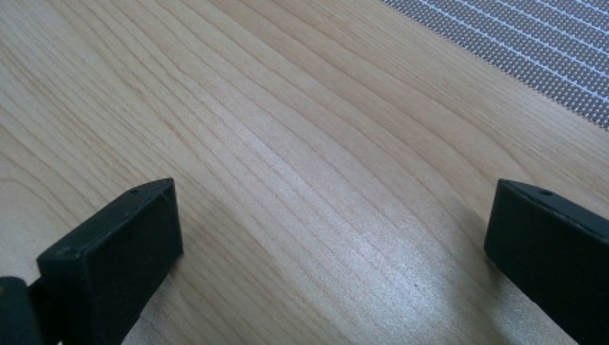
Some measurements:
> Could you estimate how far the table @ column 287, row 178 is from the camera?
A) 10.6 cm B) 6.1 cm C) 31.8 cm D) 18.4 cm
A)
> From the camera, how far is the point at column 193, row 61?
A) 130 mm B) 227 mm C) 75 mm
A)
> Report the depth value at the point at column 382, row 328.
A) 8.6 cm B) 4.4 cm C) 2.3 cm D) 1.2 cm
A)
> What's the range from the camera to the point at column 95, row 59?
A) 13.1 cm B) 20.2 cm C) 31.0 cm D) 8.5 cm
A)
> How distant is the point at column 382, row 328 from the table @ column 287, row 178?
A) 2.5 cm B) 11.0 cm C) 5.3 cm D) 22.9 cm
C)
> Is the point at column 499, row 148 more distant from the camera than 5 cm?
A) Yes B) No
A)
